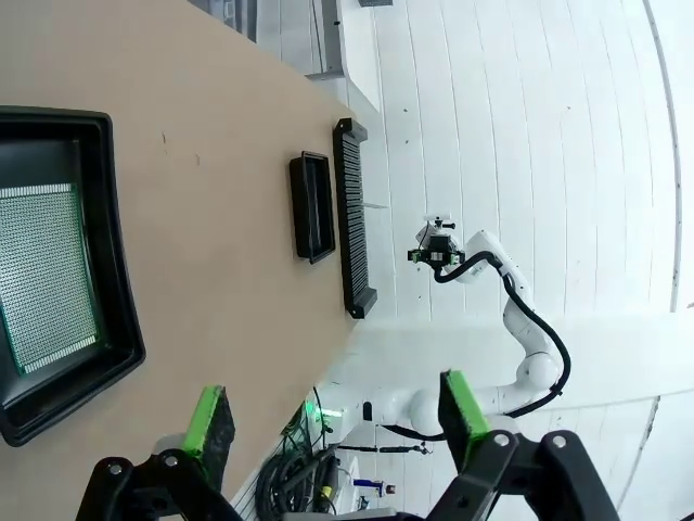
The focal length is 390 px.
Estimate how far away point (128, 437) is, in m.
0.271
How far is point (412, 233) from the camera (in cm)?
206.0
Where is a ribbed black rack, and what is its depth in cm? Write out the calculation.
Location: (360, 297)
Edge pixels: (349, 118), (361, 318)
Size in pixels = √((361 - 349)² + (318 - 118)²) = 200 px
Actual size ≈ 47.7 cm
Distance from the camera = focal length · actual size / size in pixels = 390 · 47.7 / 200 = 93.0 cm
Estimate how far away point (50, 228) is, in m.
0.213
